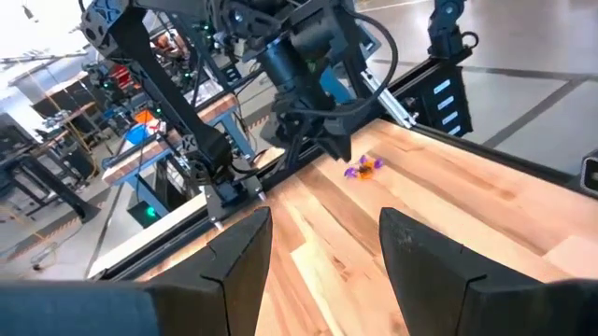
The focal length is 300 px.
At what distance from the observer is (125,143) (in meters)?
1.826

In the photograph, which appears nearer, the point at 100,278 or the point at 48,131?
the point at 100,278

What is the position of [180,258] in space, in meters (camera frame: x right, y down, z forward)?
(-0.238, 0.174, 0.597)

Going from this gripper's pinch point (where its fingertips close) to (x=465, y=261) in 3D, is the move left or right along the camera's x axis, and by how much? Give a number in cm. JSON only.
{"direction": "right", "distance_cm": 2.7}

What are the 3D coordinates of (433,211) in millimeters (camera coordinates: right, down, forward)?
(178, 55, 407)

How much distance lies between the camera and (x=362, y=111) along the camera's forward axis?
0.395 m

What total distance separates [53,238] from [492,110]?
4871 millimetres

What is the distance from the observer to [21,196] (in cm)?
470.1

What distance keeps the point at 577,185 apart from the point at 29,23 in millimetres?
5785

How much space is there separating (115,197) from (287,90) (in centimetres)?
435.2

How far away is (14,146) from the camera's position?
4421 millimetres

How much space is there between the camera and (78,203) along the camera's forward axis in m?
3.876

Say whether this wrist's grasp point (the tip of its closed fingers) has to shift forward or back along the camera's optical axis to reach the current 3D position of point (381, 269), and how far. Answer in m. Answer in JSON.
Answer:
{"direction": "forward", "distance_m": 0.265}

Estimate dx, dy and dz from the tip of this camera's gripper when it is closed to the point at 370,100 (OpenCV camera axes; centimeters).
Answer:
(7.5, -10.5, 25.9)

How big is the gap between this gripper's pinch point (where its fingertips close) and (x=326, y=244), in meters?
0.355

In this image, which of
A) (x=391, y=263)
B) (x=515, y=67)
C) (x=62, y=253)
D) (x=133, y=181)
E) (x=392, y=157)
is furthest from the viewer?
(x=62, y=253)

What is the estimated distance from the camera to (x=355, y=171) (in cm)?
55.2

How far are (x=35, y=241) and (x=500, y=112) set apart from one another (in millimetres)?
5403

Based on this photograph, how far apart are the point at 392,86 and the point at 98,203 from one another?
14.783 ft

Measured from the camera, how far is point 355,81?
63.0 centimetres

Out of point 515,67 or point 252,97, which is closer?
point 515,67

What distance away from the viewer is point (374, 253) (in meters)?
0.399

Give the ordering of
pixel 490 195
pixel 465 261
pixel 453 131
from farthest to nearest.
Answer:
pixel 453 131 → pixel 490 195 → pixel 465 261

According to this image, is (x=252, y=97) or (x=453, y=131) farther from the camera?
(x=252, y=97)

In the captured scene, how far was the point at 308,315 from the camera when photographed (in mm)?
372

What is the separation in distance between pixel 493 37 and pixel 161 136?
276.9 centimetres

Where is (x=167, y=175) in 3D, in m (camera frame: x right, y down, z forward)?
(-1.033, 0.042, 2.339)
